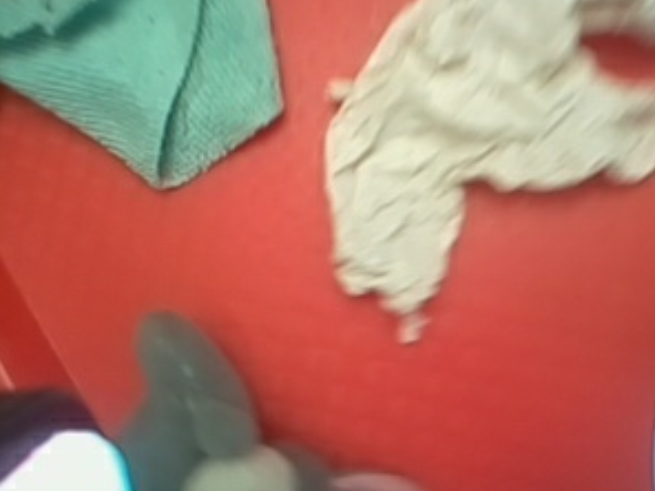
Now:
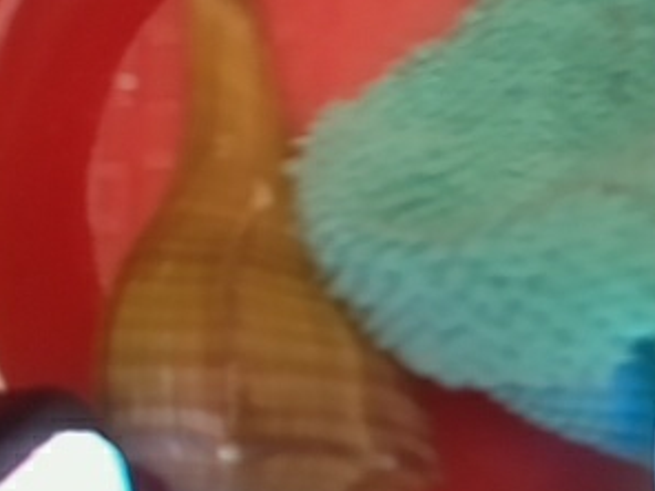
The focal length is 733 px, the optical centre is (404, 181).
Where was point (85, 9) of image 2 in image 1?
out of view
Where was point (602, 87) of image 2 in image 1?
out of view
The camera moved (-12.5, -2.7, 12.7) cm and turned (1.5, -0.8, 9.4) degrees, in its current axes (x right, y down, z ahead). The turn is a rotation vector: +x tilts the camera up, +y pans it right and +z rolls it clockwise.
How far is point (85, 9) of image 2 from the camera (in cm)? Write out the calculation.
In image 1: out of view, so can't triangulate
Estimated depth ≈ 9.6 cm
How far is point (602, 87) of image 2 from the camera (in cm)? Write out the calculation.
In image 1: out of view, so can't triangulate
Estimated depth ≈ 7.9 cm
